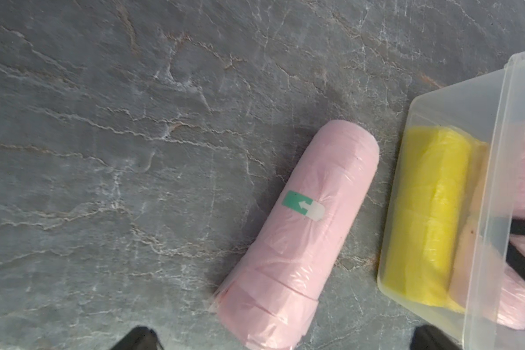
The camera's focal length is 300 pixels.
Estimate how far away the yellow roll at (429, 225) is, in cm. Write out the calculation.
Real size ~ 12.9 cm
Edges: (420, 302), (441, 127)
Size in pixels = sqrt((441 - 420)**2 + (302 - 127)**2) = 176 px
Distance from the camera = focal length * real size / size in pixels = 300 * 12.9 / 176 = 22.0 cm
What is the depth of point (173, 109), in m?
0.18
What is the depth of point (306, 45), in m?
0.22
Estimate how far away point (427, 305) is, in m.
0.23
